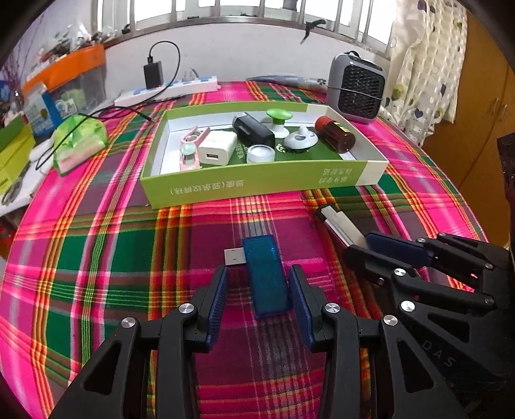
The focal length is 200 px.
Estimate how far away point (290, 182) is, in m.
0.168
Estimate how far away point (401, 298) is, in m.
0.073
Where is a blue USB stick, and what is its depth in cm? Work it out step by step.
Position in the image: (266, 274)
Endpoints: (249, 279), (284, 272)
Span in pixels = √((284 − 249)² + (279 − 272)²) = 36 px
Real span ≈ 2.2 cm
Depth = focal length × real span / span in pixels = 200 × 2.2 / 36 = 12.2 cm
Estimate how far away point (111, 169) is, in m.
0.190
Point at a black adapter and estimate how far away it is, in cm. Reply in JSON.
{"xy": [254, 131], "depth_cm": 19.7}
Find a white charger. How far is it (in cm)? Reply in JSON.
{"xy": [217, 148], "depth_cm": 17.8}
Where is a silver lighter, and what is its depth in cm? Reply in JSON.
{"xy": [338, 222], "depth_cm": 14.2}
